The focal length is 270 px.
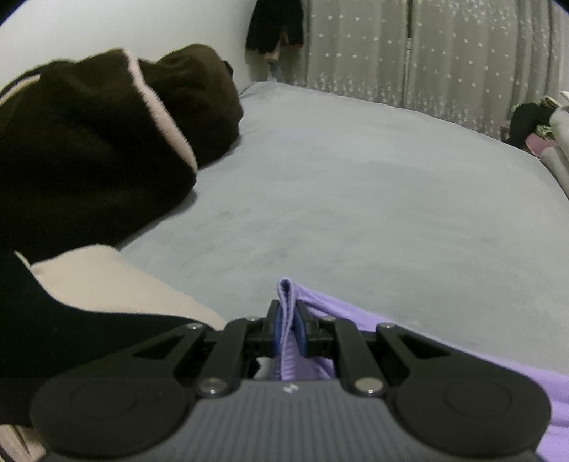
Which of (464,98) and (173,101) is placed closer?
(173,101)

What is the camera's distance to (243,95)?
102.2 centimetres

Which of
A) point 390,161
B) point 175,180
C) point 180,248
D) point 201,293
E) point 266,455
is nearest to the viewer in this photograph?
point 266,455

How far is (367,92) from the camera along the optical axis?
1.842 metres

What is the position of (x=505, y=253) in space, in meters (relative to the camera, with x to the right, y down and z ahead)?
(0.287, 0.011, 0.268)

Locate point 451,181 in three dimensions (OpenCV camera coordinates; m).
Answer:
(0.304, -0.121, 0.424)

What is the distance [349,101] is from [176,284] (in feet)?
3.574

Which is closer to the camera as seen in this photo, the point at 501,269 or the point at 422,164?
the point at 501,269

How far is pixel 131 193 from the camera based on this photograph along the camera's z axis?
0.265 meters

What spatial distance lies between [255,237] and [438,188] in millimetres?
324

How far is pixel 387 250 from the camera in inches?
10.58

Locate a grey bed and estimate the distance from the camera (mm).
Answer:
(355, 198), 350 mm

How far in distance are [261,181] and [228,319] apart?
23.6 cm

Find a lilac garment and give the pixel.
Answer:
(359,320)

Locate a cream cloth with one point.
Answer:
(106, 280)

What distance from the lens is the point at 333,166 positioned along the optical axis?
43.3cm

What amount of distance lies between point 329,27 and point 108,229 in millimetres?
2295

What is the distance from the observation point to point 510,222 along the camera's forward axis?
0.327 m

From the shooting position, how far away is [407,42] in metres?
1.450

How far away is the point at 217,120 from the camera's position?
404mm
